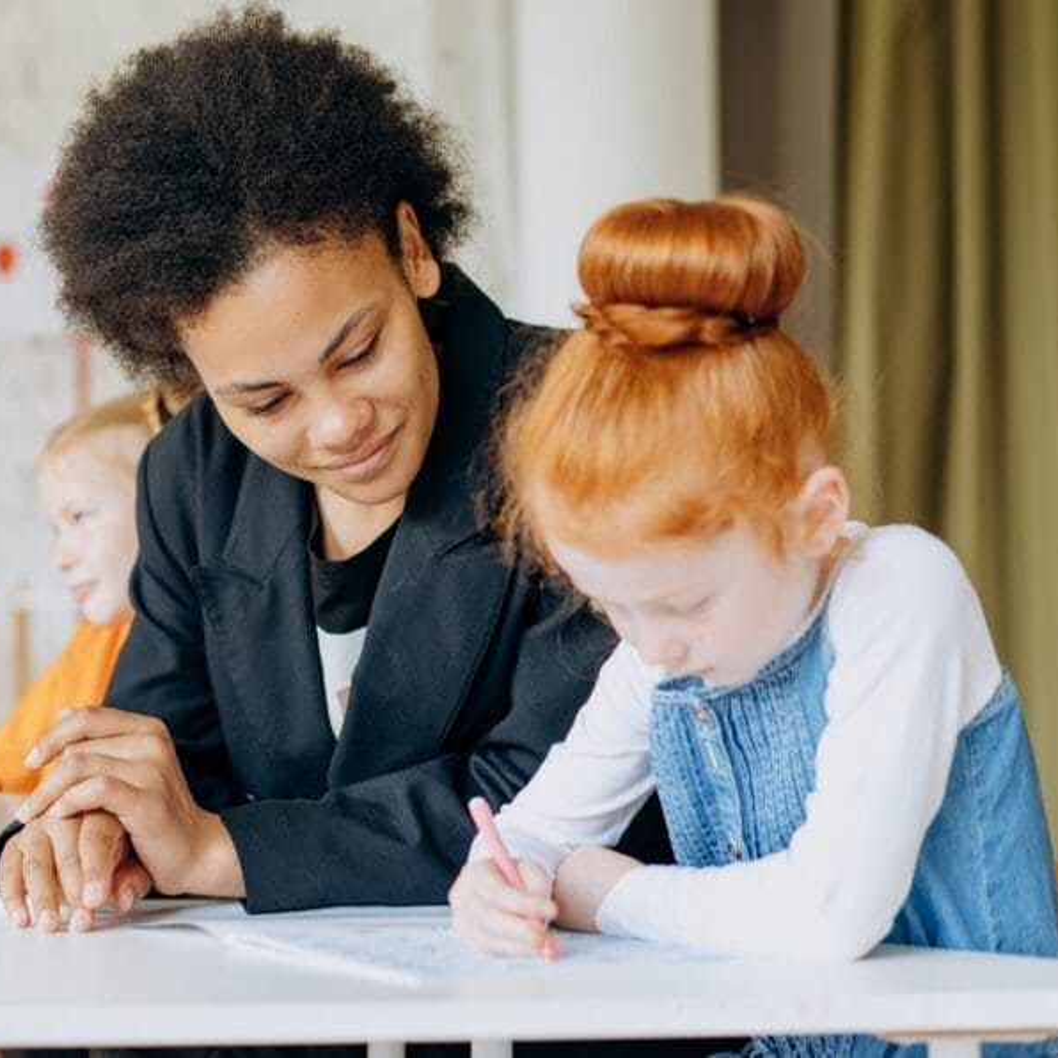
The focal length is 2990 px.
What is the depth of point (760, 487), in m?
1.838
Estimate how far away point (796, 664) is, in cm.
191.4
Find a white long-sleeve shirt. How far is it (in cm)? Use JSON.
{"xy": [854, 767], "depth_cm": 179.6}
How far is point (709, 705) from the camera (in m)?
1.959
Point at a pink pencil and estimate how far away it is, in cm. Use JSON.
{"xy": [506, 865], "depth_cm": 184.9}
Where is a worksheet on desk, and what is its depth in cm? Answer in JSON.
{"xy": [394, 941], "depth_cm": 181.8}
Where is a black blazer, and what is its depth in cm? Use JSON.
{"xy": [412, 677], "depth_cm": 218.3}
